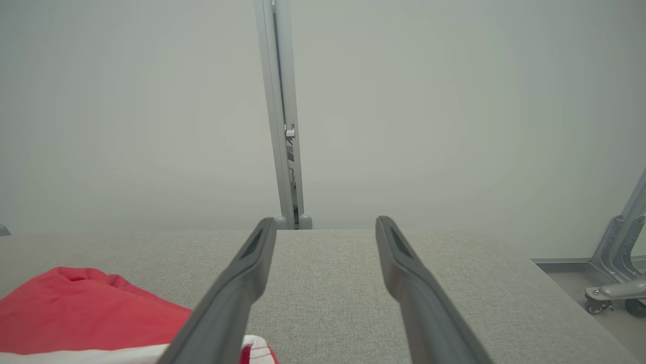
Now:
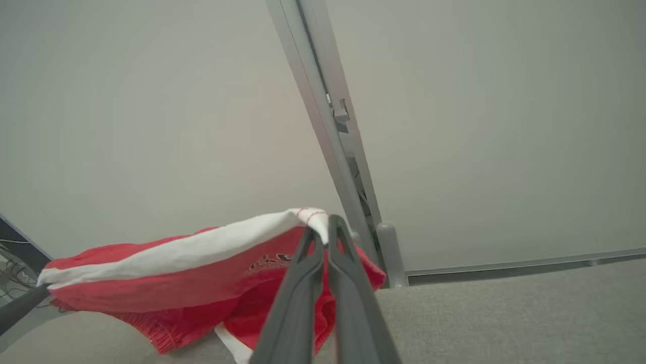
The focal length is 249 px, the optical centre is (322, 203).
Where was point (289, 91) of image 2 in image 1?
[260, 111]
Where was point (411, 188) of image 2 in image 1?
[324, 193]
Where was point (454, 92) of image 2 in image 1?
[354, 139]
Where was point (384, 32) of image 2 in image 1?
[322, 96]
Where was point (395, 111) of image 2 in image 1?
[322, 142]
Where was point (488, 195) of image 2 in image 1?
[368, 206]
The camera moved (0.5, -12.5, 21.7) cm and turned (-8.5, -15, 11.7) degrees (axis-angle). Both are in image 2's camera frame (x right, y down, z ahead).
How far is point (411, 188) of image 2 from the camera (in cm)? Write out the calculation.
Match in image 1: (324, 193)
Lens distortion: small
Without the rotation = (324, 193) rotated by (8.5, 15, -11.7) degrees = (385, 147)
Shift in y = 147 - 188 = -41 px
Pixels from centre = 147 - 203 = -56 px
Depth = (focal length * move down - pixels from centre * move ahead) / shift = (249 * (-12.5) - (-56) * 21.7) / (-41) = (-3112.5 - (-1215.2)) / (-41) = -1897.3 / (-41) = 46.3 cm
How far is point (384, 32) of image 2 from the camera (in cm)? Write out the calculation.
Match in image 1: (322, 96)
Lens distortion: small
Without the rotation = (322, 96) rotated by (8.5, 15, -11.7) degrees = (362, 41)
Shift in x = 362 - 384 = -22 px
Pixels from centre = 362 - 322 = 40 px
Depth = (focal length * move right - pixels from centre * move ahead) / shift = (249 * 0.5 - 40 * 21.7) / (-22) = (124.5 - 868) / (-22) = -743.5 / (-22) = 33.8 cm
